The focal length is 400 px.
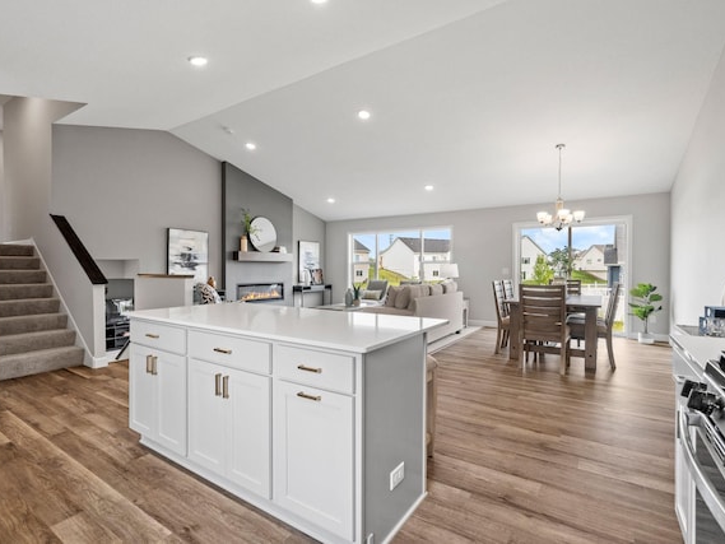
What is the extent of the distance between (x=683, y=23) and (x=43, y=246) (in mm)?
7276

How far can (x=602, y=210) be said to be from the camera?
7.01 metres

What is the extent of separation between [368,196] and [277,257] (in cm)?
229

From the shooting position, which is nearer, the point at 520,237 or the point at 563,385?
the point at 563,385

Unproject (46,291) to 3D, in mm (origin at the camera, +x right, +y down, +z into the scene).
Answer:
(-4038, 244, 4989)

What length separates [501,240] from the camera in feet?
26.1

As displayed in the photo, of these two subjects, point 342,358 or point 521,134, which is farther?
point 521,134

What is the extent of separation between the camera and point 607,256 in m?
7.06

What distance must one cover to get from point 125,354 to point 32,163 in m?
3.20

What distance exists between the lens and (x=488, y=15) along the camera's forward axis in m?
3.38

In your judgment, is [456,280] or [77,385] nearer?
[77,385]

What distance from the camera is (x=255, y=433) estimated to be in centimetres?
184

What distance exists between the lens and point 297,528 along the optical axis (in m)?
1.75

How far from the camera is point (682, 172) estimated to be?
5.33 m

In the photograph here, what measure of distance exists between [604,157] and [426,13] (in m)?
3.79

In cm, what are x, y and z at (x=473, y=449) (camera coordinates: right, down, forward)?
(70, 112, 253)

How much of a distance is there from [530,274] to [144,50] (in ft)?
23.0

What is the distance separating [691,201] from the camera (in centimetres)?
457

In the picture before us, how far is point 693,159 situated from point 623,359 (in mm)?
2443

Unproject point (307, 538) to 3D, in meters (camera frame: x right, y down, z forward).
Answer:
(-0.23, 1.14, 1.69)

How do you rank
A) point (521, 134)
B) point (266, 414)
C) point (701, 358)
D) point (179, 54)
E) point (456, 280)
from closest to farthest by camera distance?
1. point (701, 358)
2. point (266, 414)
3. point (179, 54)
4. point (521, 134)
5. point (456, 280)

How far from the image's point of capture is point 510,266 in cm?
786

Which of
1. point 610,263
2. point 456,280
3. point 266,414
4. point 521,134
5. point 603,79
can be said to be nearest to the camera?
point 266,414
